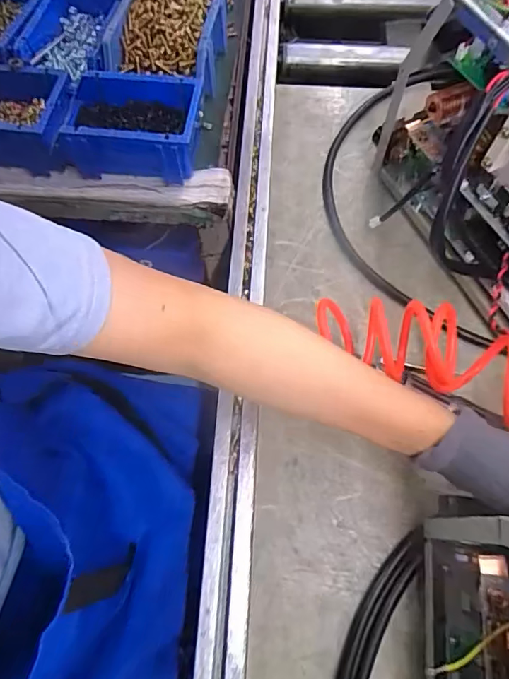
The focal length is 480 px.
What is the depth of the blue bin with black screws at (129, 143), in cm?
54.8
